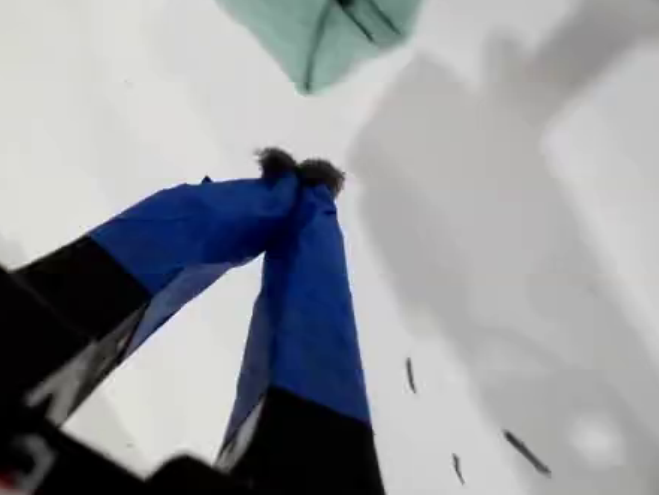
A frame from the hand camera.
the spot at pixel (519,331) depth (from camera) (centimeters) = 23.5
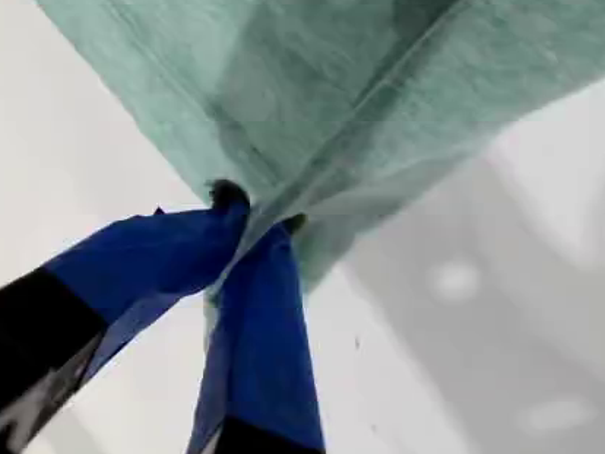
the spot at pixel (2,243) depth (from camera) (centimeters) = 27.6
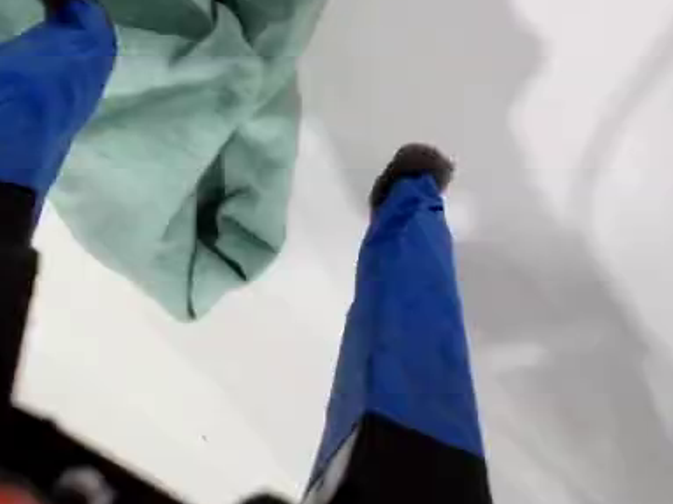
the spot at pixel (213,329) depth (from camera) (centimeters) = 32.5
